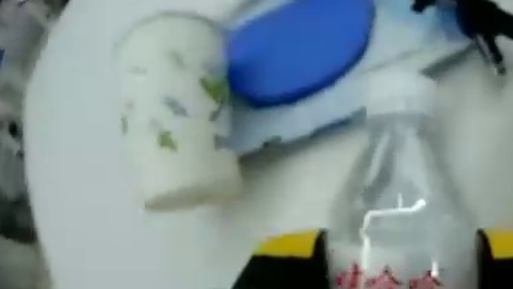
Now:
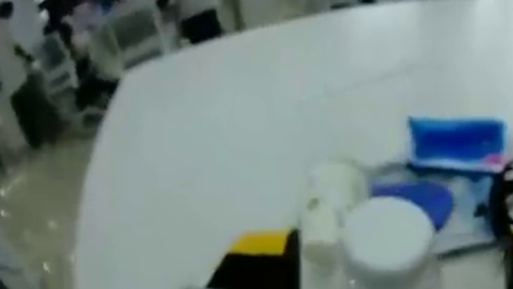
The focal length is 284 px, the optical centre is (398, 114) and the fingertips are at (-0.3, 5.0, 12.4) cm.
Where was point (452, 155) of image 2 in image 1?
out of view
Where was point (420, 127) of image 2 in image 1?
out of view
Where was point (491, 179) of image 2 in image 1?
out of view
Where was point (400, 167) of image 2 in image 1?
out of view
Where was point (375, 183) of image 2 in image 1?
[236, 25]
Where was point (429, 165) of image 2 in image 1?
out of view
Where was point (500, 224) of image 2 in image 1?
[470, 11]
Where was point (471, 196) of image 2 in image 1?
out of view
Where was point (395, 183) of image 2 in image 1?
[270, 8]
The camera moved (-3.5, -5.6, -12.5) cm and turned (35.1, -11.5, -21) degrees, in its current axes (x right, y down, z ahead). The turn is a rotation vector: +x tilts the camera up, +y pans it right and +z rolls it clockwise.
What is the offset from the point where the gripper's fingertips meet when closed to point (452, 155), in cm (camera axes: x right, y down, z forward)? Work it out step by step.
In image 1: out of view, so can't triangulate
Depth ~ 35.1 cm
Right of the camera = (x - centre x) * depth / focal length = (452 - 398) * 35.1 / 284 = 6.7 cm
Down from the camera = (y - centre y) * depth / focal length = (155 - 114) * 35.1 / 284 = 5.1 cm
Offset = (right, down, depth) - fingertips = (6.7, 5.1, 35.1) - (-0.3, 5.0, 12.4) = (7.0, 0.1, 22.7) cm
Is that point where the fingertips would close? no
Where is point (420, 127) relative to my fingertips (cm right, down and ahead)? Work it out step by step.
In image 1: out of view, so can't triangulate
Depth ~ 36.2 cm
Right of the camera = (x - centre x) * depth / focal length = (420 - 398) * 36.2 / 284 = 2.8 cm
Down from the camera = (y - centre y) * depth / focal length = (127 - 114) * 36.2 / 284 = 1.7 cm
Offset = (right, down, depth) - fingertips = (2.8, 1.7, 36.2) - (-0.3, 5.0, 12.4) = (3.1, -3.3, 23.8) cm
Is that point where the fingertips would close? no
